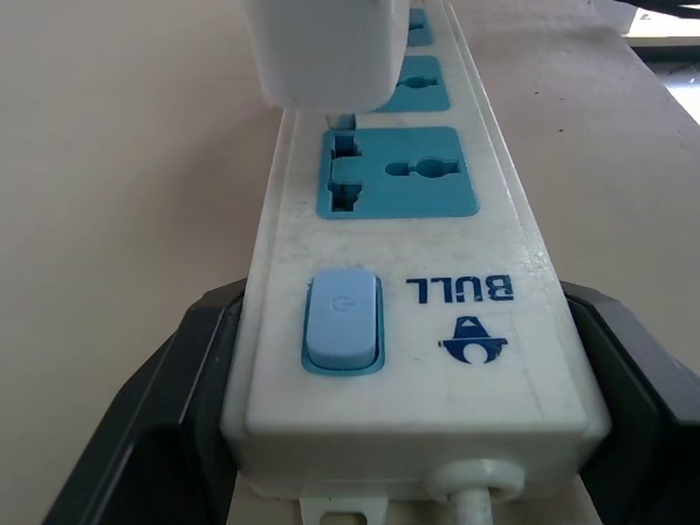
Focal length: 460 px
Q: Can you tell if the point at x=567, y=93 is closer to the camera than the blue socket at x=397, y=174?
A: no
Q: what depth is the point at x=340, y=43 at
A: around 7.1 cm
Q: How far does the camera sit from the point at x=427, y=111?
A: around 11.9 cm
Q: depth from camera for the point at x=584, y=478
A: around 7.4 cm
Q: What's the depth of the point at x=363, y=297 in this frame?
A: around 7.6 cm
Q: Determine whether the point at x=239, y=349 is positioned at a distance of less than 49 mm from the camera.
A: no
